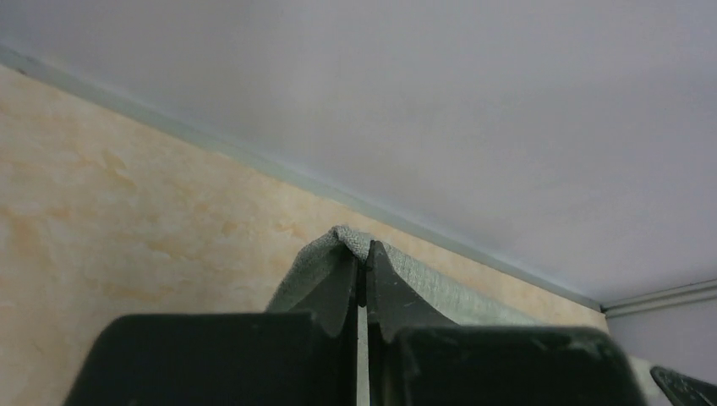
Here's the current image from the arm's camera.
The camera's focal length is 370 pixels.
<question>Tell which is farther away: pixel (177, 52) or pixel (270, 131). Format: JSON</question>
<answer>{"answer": "pixel (270, 131)"}</answer>
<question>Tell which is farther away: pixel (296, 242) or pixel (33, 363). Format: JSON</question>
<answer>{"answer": "pixel (296, 242)"}</answer>
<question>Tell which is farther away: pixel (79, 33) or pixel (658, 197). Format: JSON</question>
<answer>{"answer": "pixel (658, 197)"}</answer>
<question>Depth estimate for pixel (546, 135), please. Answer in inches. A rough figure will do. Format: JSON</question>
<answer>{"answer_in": 17}</answer>
